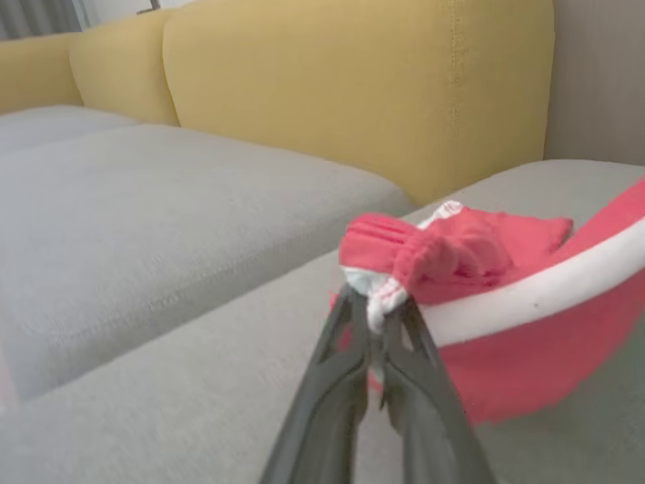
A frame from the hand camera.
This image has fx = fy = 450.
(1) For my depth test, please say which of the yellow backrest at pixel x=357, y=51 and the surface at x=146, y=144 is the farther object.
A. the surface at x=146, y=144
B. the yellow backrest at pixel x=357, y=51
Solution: A
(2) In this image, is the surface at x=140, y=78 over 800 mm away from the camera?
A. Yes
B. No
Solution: A
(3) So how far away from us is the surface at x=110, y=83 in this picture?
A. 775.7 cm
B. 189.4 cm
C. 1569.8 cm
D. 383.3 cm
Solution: B
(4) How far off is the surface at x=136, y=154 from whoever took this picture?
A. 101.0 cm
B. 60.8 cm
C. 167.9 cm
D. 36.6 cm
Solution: A
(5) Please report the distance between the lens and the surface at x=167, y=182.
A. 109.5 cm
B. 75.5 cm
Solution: B
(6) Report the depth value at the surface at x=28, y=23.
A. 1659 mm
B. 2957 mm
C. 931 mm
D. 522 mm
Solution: B
